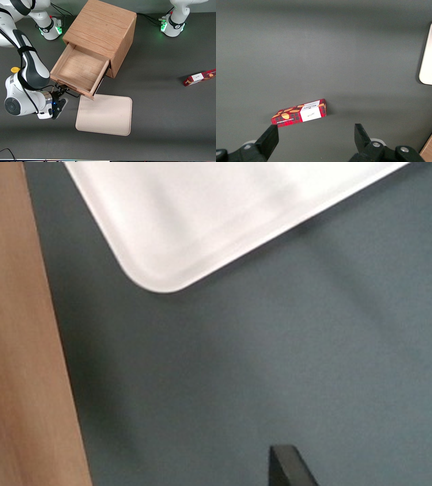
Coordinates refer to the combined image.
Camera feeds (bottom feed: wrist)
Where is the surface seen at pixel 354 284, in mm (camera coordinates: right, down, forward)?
(82, -25, 331)

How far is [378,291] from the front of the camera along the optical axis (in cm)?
32.8

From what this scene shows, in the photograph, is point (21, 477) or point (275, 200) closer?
point (21, 477)

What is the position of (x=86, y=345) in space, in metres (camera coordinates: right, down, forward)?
(-0.101, 0.017, 0.399)

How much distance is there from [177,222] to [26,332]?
7.03 inches

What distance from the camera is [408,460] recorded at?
0.351m

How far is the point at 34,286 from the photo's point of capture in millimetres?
200

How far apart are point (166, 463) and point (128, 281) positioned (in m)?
0.142

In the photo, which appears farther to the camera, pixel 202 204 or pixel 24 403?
pixel 202 204

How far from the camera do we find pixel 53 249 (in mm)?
385

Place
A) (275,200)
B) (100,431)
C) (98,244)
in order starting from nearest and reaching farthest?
(275,200), (98,244), (100,431)

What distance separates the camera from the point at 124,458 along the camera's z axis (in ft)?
1.364

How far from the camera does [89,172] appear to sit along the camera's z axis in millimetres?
357

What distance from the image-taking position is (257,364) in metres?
0.363

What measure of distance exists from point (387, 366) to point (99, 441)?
22.3 centimetres

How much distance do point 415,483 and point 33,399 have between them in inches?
10.19

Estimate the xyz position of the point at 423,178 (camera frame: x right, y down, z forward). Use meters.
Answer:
(0.115, -0.082, 0.304)

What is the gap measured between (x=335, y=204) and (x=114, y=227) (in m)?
0.147

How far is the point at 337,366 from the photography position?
0.347 metres

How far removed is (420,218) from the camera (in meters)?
0.311

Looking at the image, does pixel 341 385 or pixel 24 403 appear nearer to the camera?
pixel 24 403

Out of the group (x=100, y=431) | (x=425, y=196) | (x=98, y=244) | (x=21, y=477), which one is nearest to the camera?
(x=21, y=477)

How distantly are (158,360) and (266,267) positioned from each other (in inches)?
4.18
